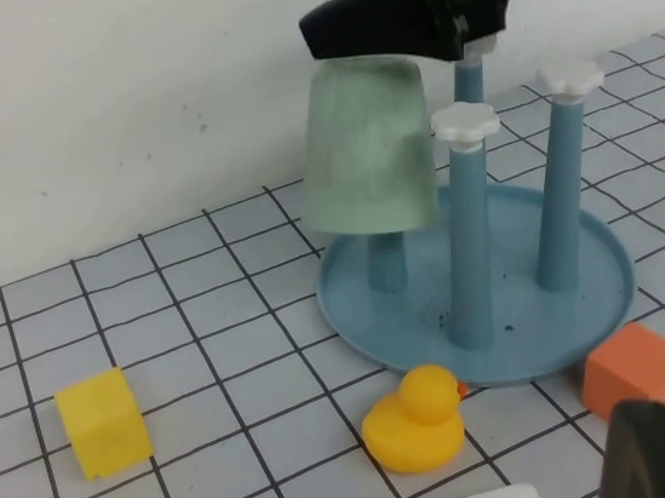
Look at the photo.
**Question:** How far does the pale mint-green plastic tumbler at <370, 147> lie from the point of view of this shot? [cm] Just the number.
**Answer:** 46.5

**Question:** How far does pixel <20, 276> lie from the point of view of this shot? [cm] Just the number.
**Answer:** 61.7

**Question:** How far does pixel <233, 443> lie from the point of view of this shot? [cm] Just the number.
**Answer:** 46.6

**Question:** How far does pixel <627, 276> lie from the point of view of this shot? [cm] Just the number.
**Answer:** 53.3

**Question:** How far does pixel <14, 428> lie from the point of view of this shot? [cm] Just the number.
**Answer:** 49.3

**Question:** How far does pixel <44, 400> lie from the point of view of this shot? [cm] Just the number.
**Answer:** 51.0

